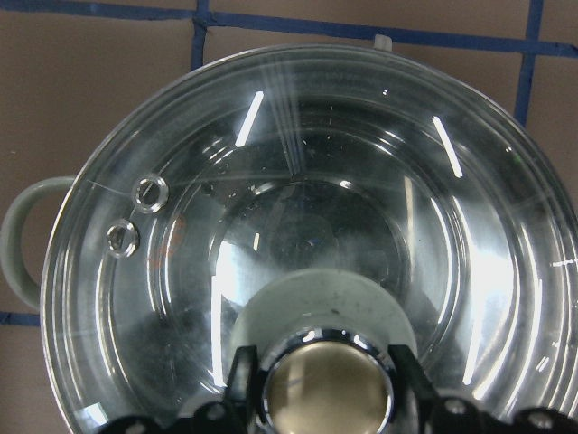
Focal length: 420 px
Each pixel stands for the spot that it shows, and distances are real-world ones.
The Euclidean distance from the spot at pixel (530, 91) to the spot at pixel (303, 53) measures 21.6 centimetres.
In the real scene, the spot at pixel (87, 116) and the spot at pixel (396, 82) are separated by 23.5 centimetres, point to point.
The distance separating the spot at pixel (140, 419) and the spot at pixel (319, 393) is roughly 5.0 centimetres.
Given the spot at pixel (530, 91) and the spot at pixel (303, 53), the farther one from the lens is the spot at pixel (530, 91).
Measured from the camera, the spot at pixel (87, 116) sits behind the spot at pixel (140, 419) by 20.2 centimetres.
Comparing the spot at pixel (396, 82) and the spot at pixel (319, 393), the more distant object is the spot at pixel (396, 82).
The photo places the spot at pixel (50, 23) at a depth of 30.1 centimetres.
